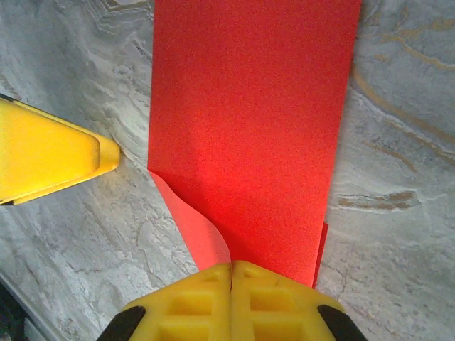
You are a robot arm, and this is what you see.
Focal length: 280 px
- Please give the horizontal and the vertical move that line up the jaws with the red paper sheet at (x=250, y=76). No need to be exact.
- Approximately 0.01 m right and 0.06 m up.
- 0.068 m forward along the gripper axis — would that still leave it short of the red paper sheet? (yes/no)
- No.
